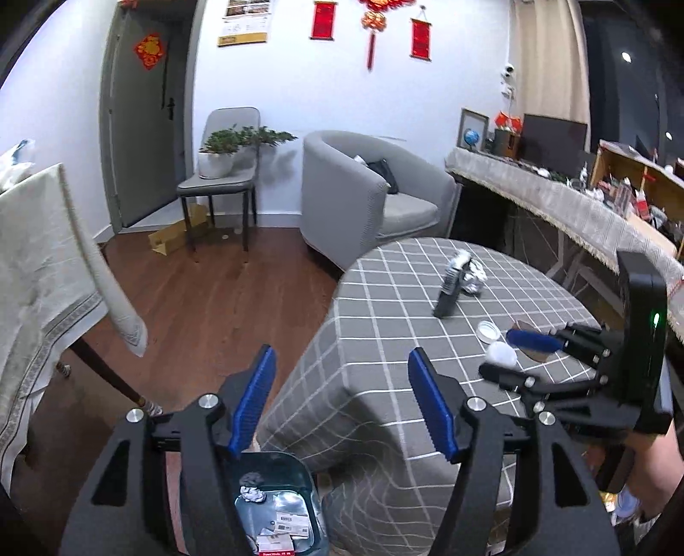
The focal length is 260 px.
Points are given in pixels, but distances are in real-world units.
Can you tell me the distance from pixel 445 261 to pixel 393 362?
252 mm

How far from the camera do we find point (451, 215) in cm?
154.4

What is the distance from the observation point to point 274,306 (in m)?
1.075

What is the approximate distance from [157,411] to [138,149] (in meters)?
2.167

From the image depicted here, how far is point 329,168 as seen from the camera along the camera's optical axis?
1003 mm

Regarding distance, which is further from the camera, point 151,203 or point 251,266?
point 151,203

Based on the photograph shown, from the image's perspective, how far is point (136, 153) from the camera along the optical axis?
5.039 feet

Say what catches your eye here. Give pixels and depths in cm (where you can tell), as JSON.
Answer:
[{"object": "long cluttered sideboard", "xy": [576, 201]}, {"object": "white wad", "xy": [502, 354], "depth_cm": 24.0}, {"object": "grey armchair", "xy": [368, 191], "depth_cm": 89.8}, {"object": "dark bin", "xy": [278, 504], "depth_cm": 44.9}, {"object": "potted plant", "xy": [222, 158], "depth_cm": 112.2}]

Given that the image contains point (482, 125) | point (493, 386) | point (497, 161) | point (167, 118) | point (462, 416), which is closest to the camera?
point (462, 416)

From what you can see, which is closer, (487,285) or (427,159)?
(487,285)

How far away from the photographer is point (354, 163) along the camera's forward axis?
0.934 m

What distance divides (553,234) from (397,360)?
1.533m

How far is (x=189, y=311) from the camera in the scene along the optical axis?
985 millimetres

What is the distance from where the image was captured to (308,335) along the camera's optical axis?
963 millimetres

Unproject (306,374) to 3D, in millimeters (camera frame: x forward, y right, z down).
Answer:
(298, -40, 108)

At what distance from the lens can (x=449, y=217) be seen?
1.556 m

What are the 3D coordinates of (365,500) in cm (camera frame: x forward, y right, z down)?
(21.9, 2.8, 24.3)

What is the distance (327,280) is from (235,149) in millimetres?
817
